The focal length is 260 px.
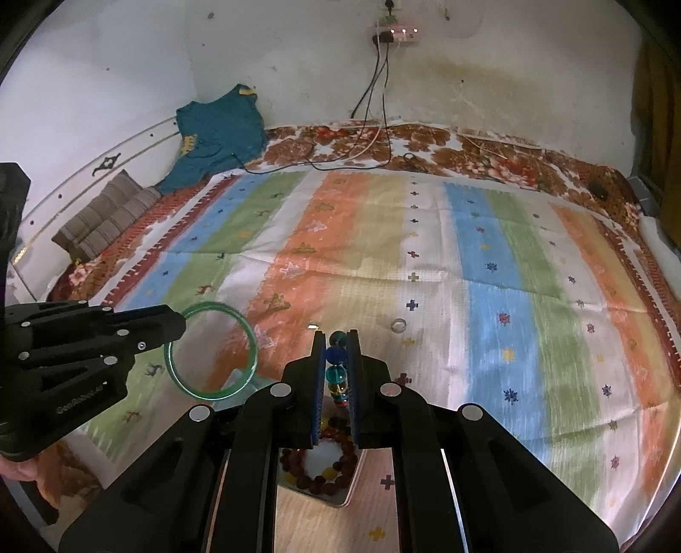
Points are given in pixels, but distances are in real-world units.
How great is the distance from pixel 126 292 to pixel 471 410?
589 millimetres

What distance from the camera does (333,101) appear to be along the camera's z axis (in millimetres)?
891

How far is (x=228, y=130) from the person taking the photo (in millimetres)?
869

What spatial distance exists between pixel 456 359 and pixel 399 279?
15.1 centimetres

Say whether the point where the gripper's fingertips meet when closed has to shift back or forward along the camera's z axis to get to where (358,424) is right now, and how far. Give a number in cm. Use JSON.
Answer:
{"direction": "back", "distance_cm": 6.0}

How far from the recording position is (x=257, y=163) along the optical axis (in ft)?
2.71

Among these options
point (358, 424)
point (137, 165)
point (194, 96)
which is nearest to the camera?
point (358, 424)

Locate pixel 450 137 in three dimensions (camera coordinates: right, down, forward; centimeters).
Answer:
(39.7, -50.5, 78.3)

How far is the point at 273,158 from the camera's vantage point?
83.5 cm

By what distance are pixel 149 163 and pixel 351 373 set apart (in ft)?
3.88

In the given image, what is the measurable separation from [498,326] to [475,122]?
867mm

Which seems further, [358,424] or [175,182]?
[175,182]

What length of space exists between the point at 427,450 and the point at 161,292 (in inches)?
19.61

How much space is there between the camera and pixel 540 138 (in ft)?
2.29

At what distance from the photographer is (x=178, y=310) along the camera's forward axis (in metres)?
0.37

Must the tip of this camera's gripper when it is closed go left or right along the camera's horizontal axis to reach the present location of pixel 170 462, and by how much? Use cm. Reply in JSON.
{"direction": "left", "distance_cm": 4.6}

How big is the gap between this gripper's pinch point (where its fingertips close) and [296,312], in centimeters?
24.1

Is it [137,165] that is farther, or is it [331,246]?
[137,165]

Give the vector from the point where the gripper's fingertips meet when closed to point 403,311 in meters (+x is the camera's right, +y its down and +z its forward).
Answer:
(0.086, 0.009, 0.219)

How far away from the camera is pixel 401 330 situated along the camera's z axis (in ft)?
1.07

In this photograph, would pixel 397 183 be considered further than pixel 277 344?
Yes

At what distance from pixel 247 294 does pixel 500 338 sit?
0.37 meters

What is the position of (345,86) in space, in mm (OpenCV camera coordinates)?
(21, -758, 831)

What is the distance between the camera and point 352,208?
54.9 centimetres

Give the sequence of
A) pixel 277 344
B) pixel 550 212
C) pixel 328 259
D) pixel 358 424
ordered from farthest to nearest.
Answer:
pixel 550 212, pixel 328 259, pixel 277 344, pixel 358 424

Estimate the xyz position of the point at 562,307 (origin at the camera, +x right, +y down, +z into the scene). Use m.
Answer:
(0.372, 0.049, 0.317)

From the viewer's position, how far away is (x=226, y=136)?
85.0 centimetres
